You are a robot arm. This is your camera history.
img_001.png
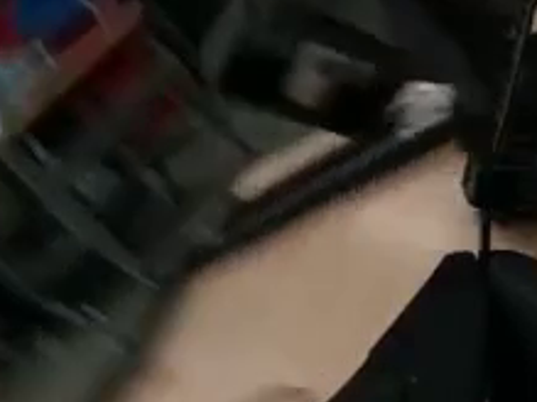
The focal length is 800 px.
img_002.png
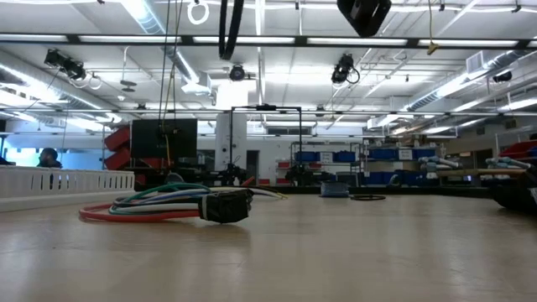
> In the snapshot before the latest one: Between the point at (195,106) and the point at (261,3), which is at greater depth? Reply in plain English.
The point at (195,106) is further away.
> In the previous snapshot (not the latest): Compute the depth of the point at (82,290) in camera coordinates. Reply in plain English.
Close to 4.18 meters.
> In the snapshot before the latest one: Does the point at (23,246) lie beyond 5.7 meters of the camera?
no
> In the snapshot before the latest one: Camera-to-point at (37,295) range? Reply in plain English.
4.15 meters or so.
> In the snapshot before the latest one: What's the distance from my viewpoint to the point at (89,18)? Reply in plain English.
Around 4.38 meters.
